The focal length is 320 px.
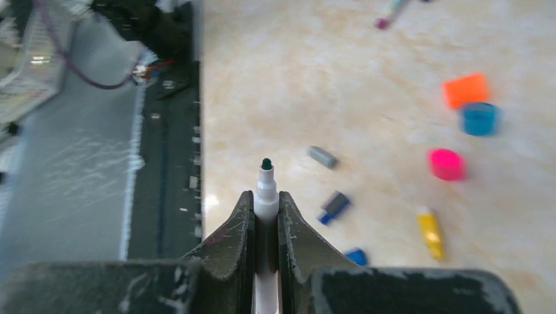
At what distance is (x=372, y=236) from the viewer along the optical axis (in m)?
0.281

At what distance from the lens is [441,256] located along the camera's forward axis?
24.4 cm

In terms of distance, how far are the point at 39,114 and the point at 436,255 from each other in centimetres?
81.0

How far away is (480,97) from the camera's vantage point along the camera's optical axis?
26.9cm

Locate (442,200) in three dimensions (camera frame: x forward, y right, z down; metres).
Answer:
(0.265, 0.135, 0.036)

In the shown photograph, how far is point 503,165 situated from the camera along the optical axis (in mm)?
253

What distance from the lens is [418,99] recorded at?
30.7cm

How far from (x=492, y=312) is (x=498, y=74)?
314 mm

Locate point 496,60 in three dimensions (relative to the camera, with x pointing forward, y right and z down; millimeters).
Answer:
(285, 195, -86)

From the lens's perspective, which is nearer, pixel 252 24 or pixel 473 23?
pixel 473 23

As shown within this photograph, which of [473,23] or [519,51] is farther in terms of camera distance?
[473,23]

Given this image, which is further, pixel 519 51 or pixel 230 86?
pixel 230 86

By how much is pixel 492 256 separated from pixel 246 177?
0.795 feet

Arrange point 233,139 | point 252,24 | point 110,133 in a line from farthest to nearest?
point 110,133 → point 252,24 → point 233,139

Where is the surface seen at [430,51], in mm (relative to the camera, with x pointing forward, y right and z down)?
(320, 152, -105)

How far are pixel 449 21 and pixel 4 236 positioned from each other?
762mm

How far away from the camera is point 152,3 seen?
0.450 m

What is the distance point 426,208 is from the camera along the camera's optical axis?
26.0 cm

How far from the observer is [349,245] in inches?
11.31

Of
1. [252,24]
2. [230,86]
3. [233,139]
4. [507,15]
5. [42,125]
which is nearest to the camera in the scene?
[507,15]

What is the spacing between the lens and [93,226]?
0.465 metres

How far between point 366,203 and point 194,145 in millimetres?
242

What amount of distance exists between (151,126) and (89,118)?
0.186m
